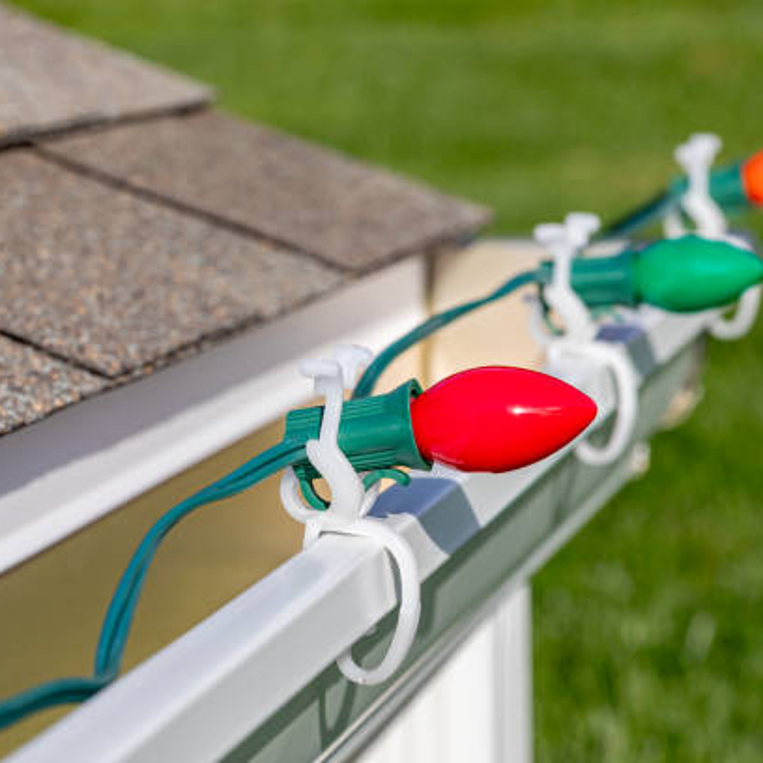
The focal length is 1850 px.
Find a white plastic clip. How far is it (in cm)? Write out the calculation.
Position in the image: (354, 507)
Opposite edges: (316, 361), (391, 672)
Apparent size = √((391 − 316)² + (672 − 361)²) = 320 px
True size ≈ 9.5 cm
Depth = focal length × true size / apparent size = 1850 × 9.5 / 320 = 54.9 cm
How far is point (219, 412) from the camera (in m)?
0.734
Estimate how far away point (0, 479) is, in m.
0.633
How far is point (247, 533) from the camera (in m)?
0.607
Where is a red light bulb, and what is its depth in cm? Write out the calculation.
Position in the image: (498, 417)
Opposite edges: (414, 427), (595, 408)
Apparent size = √((595 − 414)² + (427 − 408)²) = 182 px
True size ≈ 5.2 cm
Depth = focal length × true size / apparent size = 1850 × 5.2 / 182 = 52.9 cm
